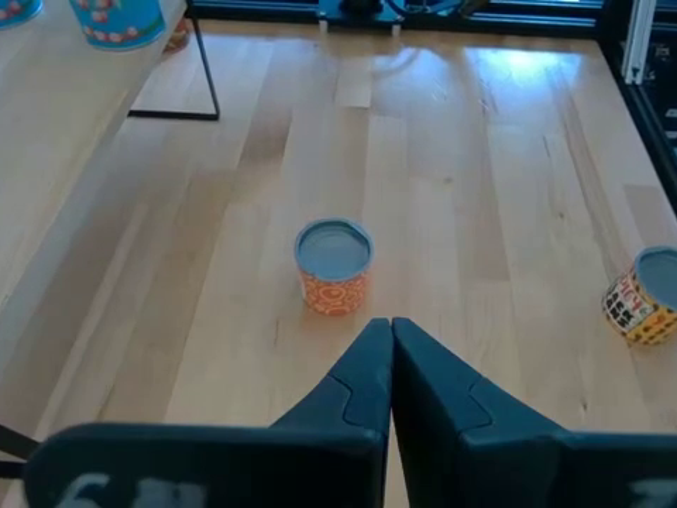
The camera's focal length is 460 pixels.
What lateral offset do the fingertips have to make up to be aligned with the orange-banded can seen at 333,244 (millimeters)? Return JSON. Use signs: + is right.
Answer: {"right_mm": -21}
Distance from the jaw tips to the orange-banded can seen at 333,244 along the approach axis (millimeters)? Return JSON.
Answer: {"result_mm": 271}
